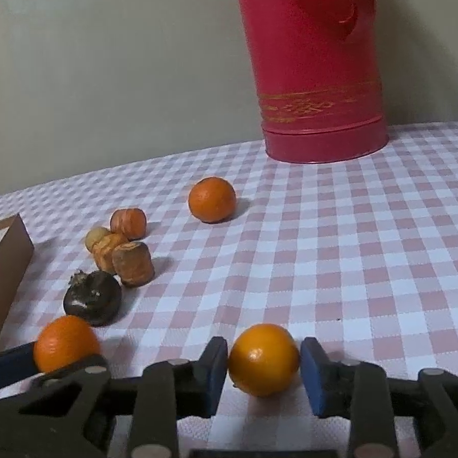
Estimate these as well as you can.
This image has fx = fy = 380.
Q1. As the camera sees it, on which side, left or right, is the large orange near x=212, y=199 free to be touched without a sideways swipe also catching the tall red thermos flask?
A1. Left

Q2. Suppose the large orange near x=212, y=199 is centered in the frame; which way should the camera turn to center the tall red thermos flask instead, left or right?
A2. Right

